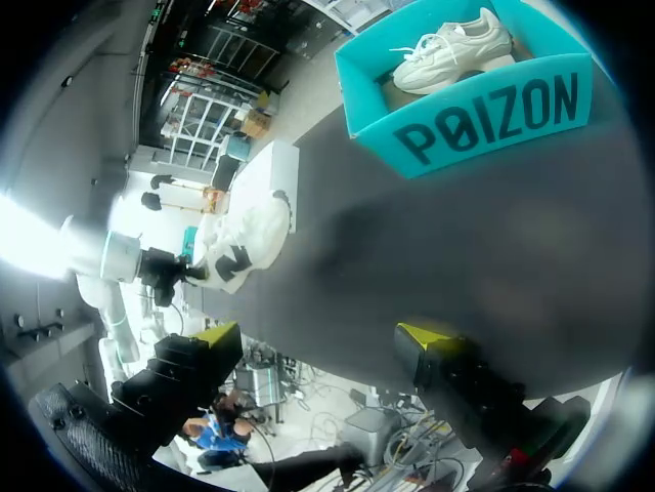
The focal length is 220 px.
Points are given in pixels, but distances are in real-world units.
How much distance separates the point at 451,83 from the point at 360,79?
191 millimetres

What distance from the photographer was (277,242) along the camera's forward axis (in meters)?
0.373

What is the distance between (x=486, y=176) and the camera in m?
0.249

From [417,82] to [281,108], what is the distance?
10.142 ft

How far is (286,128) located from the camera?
8.085 feet

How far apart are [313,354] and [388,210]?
15.12 inches

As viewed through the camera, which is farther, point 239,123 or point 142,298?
point 239,123

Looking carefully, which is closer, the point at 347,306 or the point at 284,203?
the point at 284,203

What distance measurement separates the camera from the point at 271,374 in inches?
70.84

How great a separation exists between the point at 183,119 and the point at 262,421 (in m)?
4.673

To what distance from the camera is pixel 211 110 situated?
3.105 meters

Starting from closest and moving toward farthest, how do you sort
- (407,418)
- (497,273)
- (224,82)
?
(497,273) < (407,418) < (224,82)

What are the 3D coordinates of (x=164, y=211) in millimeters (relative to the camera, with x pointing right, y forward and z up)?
(-3327, 3672, 755)

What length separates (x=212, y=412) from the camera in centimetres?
144.0

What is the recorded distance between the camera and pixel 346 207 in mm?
474

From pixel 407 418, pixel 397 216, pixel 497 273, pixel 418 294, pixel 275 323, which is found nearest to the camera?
pixel 497 273

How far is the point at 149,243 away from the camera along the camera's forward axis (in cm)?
338.2

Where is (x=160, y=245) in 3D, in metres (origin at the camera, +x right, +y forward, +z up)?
(-3.284, 3.531, 0.036)

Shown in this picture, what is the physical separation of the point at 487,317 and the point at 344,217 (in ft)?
1.153

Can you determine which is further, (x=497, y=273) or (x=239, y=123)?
(x=239, y=123)

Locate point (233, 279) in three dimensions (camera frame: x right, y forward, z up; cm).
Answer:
(-18.6, 43.3, -6.8)

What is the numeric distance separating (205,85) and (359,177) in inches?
123.96

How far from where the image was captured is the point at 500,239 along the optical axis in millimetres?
230
